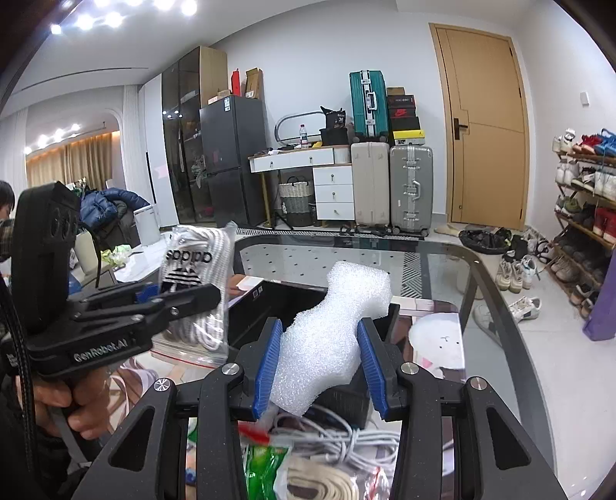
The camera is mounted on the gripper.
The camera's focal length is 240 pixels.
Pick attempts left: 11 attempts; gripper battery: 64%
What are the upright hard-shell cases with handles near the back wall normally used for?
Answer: They are suitcases, normally used for carrying clothes and belongings when travelling.
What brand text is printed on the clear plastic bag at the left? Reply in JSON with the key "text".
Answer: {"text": "adidas"}
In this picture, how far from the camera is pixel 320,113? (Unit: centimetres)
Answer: 198 centimeters.
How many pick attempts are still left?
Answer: 11 attempts
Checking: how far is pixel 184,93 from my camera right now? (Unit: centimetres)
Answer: 193 centimeters.
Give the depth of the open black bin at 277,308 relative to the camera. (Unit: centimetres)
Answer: 30 centimeters.
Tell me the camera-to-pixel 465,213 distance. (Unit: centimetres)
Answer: 204 centimeters.
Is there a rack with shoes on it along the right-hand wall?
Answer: Yes, there is a rack holding many shoes along the right-hand wall.
